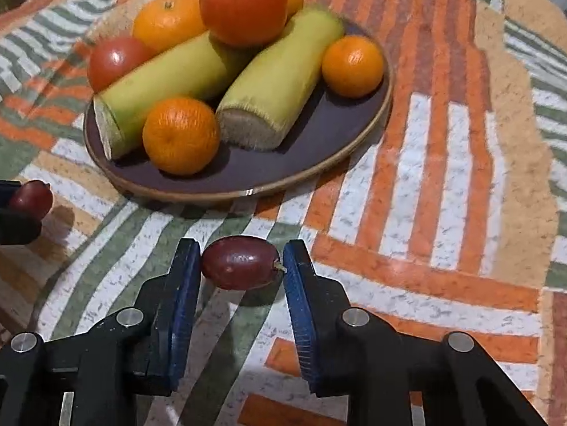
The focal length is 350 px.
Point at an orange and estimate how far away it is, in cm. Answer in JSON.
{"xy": [180, 134], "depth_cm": 15.9}
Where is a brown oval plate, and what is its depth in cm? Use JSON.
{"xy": [332, 123], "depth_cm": 17.4}
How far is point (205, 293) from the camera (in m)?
0.139
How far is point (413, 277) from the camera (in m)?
0.131
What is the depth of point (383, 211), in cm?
14.8
